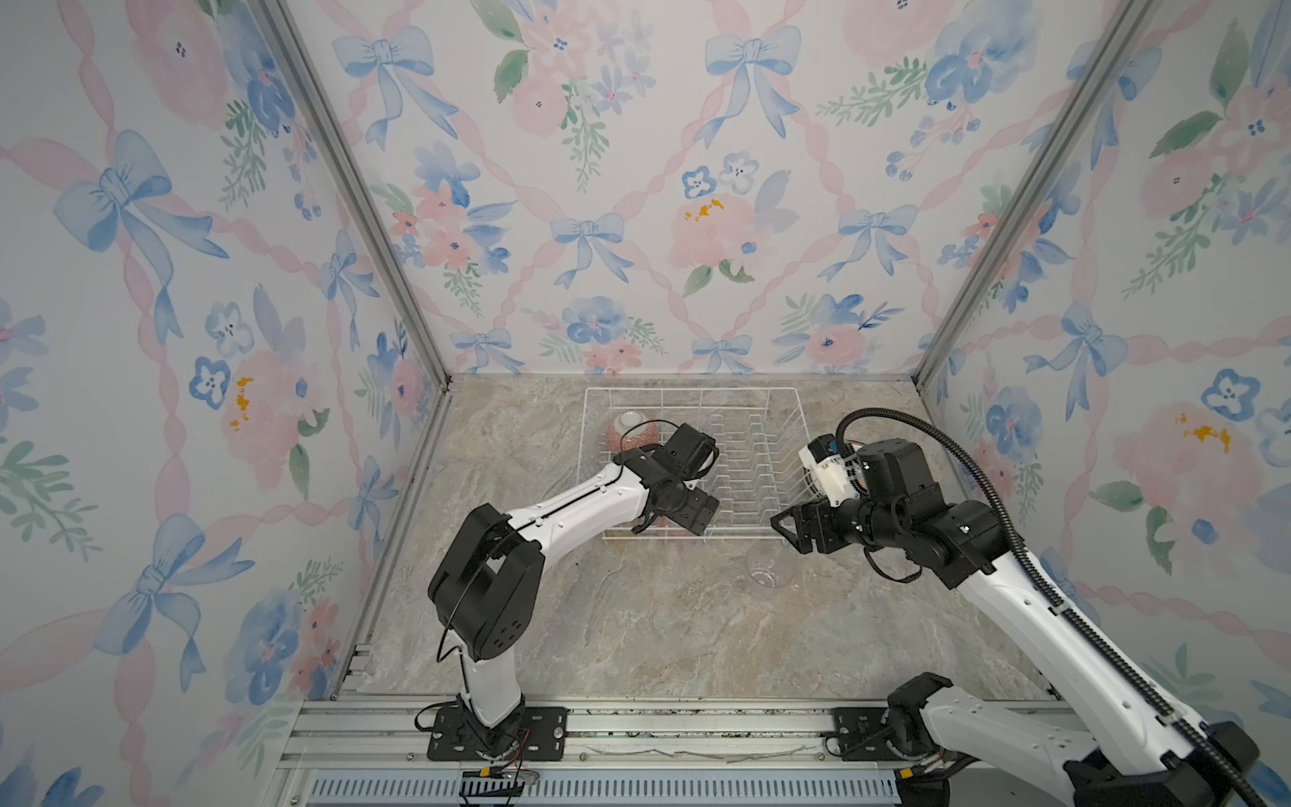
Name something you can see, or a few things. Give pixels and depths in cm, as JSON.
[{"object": "clear drinking glass", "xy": [773, 565], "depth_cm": 89.4}]
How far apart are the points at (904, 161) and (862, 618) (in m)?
0.80
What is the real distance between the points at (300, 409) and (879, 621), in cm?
100.2
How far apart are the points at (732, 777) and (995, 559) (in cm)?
49.8
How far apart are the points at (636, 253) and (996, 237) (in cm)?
69.3
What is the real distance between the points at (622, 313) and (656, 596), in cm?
61.3
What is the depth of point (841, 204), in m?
0.94
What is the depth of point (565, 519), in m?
0.53
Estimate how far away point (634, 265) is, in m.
1.04
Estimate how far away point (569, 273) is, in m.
1.05
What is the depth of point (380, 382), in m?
1.01
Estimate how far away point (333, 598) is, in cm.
84.3
